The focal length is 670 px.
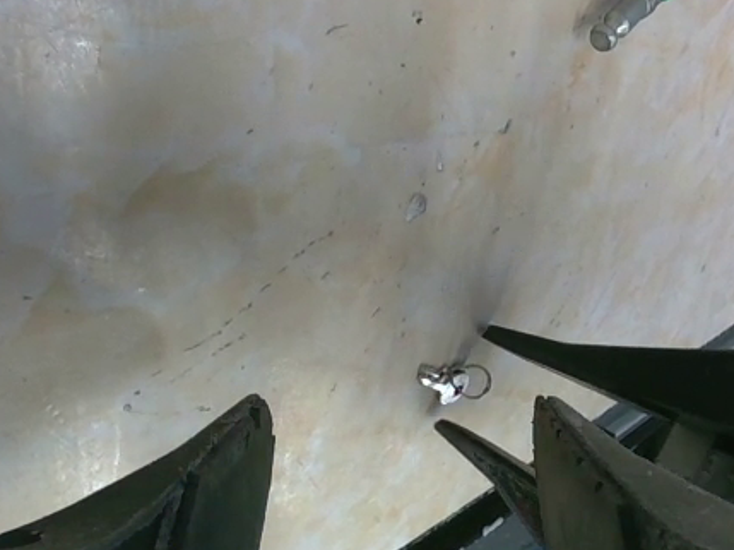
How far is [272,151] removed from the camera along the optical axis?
157mm

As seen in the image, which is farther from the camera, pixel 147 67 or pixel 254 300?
pixel 254 300

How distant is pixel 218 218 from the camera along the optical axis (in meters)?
0.15

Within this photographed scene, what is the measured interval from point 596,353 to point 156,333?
136mm

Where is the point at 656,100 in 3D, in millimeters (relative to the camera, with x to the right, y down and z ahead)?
(123, -74, 284)

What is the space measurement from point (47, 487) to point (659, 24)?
259 mm

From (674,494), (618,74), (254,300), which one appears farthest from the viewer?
(618,74)

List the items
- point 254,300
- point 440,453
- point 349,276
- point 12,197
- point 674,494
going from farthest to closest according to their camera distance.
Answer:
point 440,453
point 349,276
point 254,300
point 12,197
point 674,494

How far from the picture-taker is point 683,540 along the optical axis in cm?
6.9

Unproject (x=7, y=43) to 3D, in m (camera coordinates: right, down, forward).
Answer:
(-0.057, -0.037, 0.112)

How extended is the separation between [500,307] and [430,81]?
108 millimetres

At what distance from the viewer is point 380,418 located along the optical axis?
0.772 ft

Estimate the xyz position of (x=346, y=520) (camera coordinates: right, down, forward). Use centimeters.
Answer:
(-0.8, 9.3, 24.8)

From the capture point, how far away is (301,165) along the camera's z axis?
0.16 meters

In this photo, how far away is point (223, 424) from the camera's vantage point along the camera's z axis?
125 millimetres

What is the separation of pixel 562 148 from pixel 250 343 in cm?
13.9

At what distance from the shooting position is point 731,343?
605mm

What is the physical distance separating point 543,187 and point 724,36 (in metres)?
0.14

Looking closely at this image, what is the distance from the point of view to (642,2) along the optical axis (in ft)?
0.73

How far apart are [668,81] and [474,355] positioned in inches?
5.70

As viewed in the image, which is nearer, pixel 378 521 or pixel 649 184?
pixel 378 521

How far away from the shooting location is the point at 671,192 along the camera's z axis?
0.34m

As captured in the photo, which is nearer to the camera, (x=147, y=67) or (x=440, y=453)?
(x=147, y=67)
